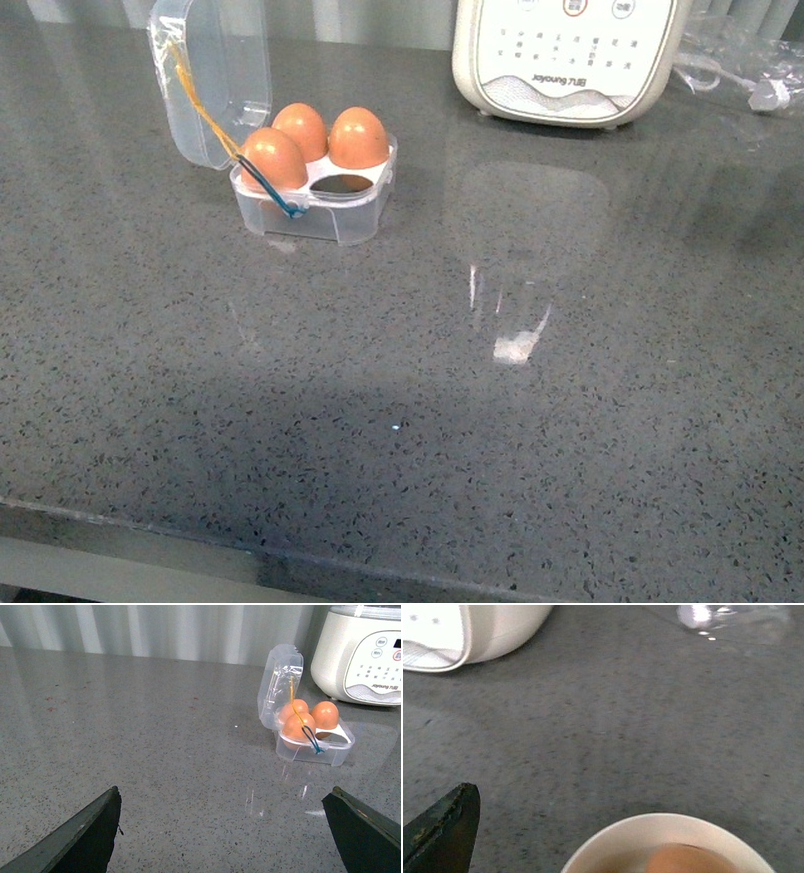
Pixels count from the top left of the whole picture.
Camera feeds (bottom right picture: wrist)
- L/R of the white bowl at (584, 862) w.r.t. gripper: left
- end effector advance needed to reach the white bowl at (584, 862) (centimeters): 5.7
